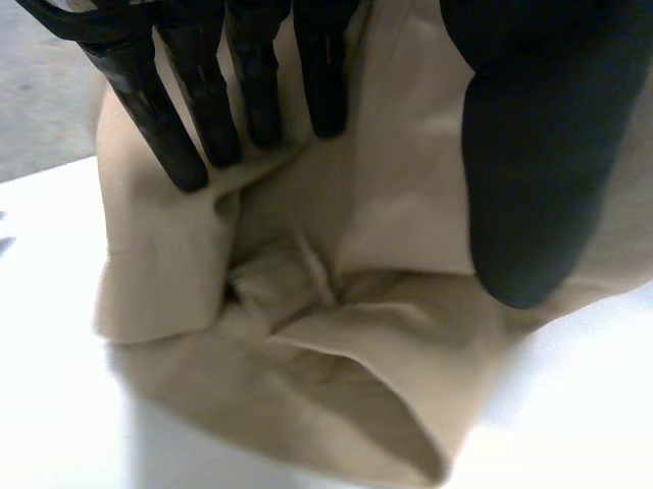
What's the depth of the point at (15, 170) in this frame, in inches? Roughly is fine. Around 20 in
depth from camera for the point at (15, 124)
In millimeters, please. Around 497 mm
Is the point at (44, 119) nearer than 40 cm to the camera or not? No
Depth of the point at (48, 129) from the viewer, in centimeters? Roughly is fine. Around 52 cm
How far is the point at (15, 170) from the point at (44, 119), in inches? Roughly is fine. Around 3 in
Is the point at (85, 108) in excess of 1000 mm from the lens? No
